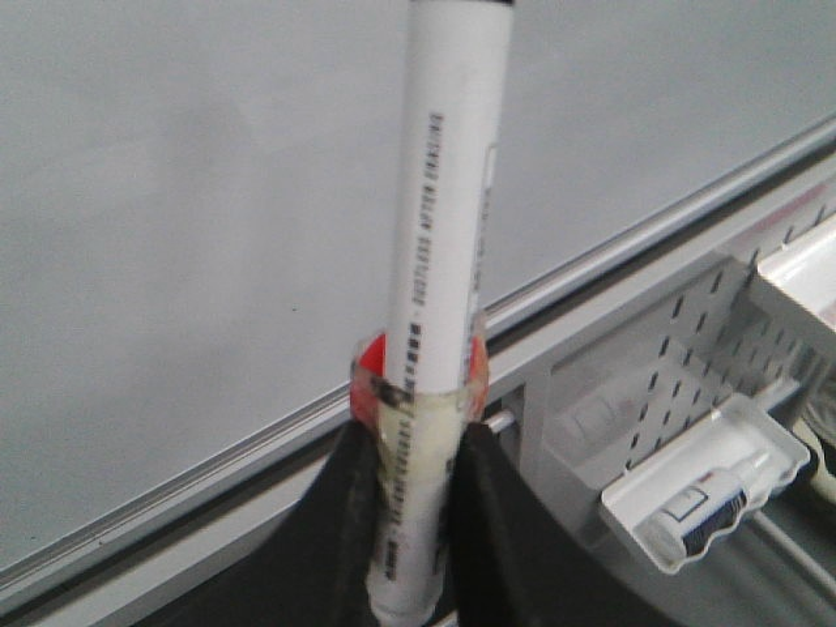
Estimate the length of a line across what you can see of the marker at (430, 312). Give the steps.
Actual size: about 1.4 cm
Edge pixels: (389, 309), (474, 316)
Apparent size = sqrt((474 - 389)^2 + (316 - 309)^2) = 85 px
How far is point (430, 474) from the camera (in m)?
0.110
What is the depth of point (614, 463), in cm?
57.1
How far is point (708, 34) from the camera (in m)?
0.277
